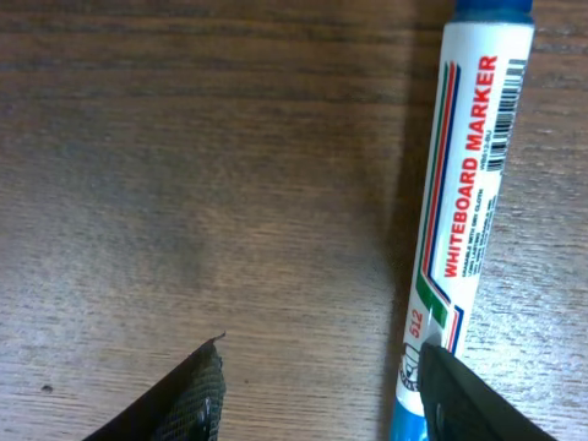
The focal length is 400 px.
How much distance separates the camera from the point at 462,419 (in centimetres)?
6.6

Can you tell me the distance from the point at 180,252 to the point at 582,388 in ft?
0.404

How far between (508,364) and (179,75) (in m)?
0.118

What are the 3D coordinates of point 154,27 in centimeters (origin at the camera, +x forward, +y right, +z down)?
(9.0, -3.1, -4.3)

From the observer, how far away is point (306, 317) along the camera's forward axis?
0.114 meters

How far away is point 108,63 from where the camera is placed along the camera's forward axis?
94mm

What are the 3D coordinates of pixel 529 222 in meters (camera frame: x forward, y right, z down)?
(0.094, 0.059, 0.000)

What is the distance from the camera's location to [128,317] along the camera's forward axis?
12.3cm

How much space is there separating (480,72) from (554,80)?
0.025m

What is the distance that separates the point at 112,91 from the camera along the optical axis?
0.317ft

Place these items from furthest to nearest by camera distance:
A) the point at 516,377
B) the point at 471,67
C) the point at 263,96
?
the point at 516,377 > the point at 263,96 > the point at 471,67

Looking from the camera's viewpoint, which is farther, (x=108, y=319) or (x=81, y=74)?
(x=108, y=319)

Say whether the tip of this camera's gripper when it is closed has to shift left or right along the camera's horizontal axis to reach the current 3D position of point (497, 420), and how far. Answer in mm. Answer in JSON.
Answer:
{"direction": "right", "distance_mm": 24}

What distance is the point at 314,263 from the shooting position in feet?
0.350

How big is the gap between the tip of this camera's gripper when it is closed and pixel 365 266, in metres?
0.027

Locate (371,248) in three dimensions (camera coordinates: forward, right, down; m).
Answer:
(0.103, 0.020, 0.007)

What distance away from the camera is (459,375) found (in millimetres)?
73

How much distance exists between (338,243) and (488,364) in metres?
0.058

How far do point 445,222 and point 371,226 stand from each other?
0.021 metres

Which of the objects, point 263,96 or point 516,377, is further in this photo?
point 516,377

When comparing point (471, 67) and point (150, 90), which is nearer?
point (471, 67)

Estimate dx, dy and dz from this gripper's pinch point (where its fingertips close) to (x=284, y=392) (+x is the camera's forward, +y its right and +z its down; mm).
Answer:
(31, -10, 20)

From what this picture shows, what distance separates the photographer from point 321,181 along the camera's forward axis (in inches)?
3.85

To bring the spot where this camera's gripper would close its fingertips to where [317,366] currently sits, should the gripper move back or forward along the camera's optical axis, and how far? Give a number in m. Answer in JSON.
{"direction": "forward", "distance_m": 0.026}

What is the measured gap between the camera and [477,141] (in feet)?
0.246

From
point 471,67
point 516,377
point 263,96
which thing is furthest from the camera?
point 516,377
